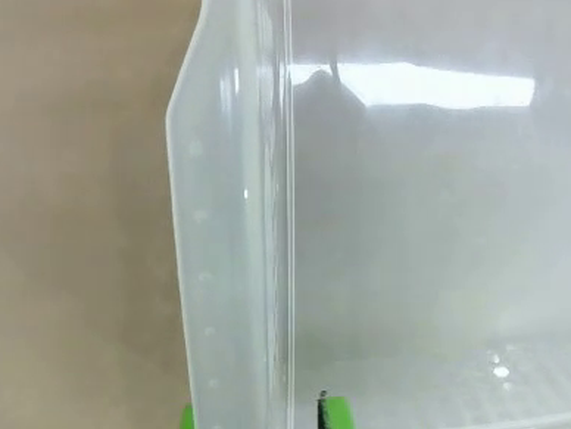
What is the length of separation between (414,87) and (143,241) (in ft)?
0.317

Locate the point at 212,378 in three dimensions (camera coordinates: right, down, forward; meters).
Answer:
(-0.013, 0.029, 0.092)

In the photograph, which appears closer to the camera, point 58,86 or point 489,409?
point 58,86

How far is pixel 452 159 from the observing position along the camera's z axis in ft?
0.558

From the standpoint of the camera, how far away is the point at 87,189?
0.153m

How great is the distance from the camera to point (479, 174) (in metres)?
0.172

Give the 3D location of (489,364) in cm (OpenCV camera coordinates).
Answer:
(8.2, 5.7, 19.6)

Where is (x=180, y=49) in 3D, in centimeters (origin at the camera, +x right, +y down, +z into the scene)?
(-2.9, -4.8, 14.7)

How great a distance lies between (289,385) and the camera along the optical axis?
7.29 inches

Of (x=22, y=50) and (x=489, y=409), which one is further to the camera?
(x=489, y=409)

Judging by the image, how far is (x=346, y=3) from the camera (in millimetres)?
152

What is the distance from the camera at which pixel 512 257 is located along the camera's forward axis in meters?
0.183

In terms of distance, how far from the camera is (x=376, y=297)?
0.180m

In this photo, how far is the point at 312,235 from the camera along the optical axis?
0.559 feet

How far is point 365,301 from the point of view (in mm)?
180

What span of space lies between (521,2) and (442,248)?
0.089m

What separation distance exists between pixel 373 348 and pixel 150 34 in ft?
0.421

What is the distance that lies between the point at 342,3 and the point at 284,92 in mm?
32

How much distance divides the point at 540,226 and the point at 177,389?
144 mm

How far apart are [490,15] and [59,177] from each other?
14.5 cm
